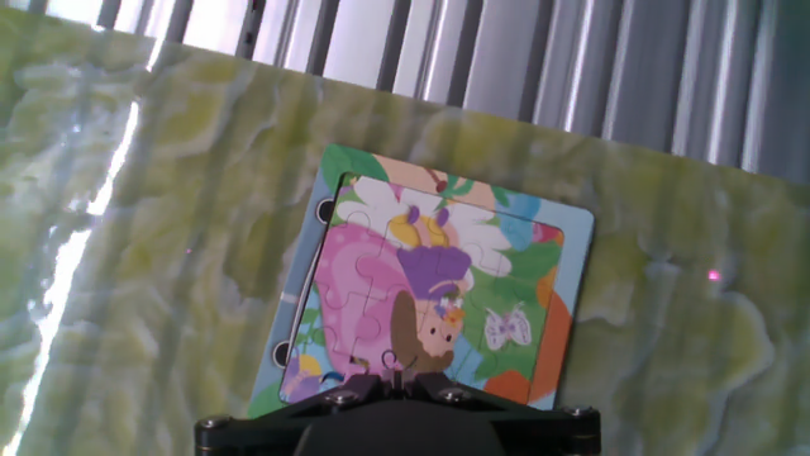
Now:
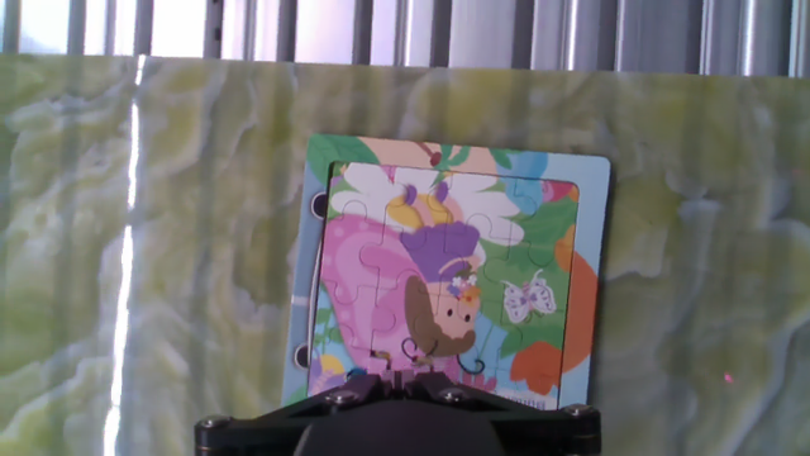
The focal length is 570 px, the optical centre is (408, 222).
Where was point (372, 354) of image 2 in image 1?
[352, 360]
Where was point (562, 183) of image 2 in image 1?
[550, 227]
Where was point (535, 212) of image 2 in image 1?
[524, 249]
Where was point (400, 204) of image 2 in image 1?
[402, 222]
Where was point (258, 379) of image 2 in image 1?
[230, 372]
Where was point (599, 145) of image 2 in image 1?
[584, 200]
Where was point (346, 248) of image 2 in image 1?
[344, 255]
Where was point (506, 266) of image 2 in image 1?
[492, 295]
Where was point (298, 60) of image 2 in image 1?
[325, 76]
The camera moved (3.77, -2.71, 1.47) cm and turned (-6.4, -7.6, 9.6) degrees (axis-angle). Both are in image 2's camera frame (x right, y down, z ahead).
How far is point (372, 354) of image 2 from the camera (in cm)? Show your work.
Match in image 1: (352, 360)
Lens distortion: small
Without the rotation = (352, 360) rotated by (6.4, 7.6, -9.6) degrees = (446, 295)
Shift in x = 446 − 372 = 74 px
Pixels from centre = 446 − 408 = 38 px
Depth = (focal length × move right − pixels from centre × move ahead) ÷ shift = (570 × 3.77 − 38 × 1.47) ÷ 74 = (2148.9 − 55.86) ÷ 74 = 2093.04 ÷ 74 = 28.3 cm
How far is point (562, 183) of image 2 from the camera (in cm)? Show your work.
Match in image 1: (550, 227)
Lens distortion: small
Without the rotation = (550, 227) rotated by (6.4, 7.6, -9.6) degrees = (628, 131)
Shift in x = 628 − 562 = 66 px
Pixels from centre = 628 − 408 = 220 px
Depth = (focal length × move right − pixels from centre × move ahead) ÷ shift = (570 × 3.77 − 220 × 1.47) ÷ 66 = (2148.9 − 323.4) ÷ 66 = 1825.5 ÷ 66 = 27.7 cm
